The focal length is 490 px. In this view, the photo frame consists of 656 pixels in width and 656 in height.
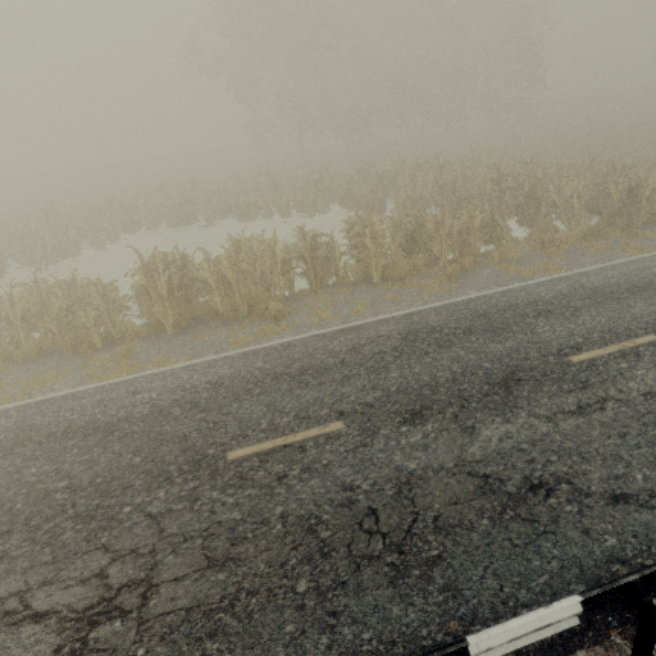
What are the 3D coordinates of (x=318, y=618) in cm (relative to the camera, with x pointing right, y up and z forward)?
(-9, -288, 482)

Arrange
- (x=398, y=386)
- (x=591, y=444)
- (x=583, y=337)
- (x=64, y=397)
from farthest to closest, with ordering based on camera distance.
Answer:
1. (x=64, y=397)
2. (x=583, y=337)
3. (x=398, y=386)
4. (x=591, y=444)

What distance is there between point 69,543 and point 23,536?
28.4 inches

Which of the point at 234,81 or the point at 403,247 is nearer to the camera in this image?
the point at 403,247

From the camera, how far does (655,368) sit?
760cm

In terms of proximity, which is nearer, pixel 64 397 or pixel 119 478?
pixel 119 478

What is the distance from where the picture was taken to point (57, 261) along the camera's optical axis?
21115mm

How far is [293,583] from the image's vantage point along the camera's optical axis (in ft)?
17.0

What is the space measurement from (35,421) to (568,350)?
957 cm

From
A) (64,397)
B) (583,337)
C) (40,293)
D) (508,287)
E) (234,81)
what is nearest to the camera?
(583,337)

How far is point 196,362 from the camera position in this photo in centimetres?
1033

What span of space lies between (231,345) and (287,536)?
5.95 m

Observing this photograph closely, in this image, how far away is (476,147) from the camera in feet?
109

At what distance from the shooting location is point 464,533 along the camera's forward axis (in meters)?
5.43

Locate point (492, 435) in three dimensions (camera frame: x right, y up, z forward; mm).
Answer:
(2321, -1514, 6751)

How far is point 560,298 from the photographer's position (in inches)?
413

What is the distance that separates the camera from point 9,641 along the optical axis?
509cm

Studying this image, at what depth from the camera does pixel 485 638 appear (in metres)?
3.76

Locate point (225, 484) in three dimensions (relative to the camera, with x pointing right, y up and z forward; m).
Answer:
(-1.38, -2.12, 6.67)

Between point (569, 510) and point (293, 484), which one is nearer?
point (569, 510)
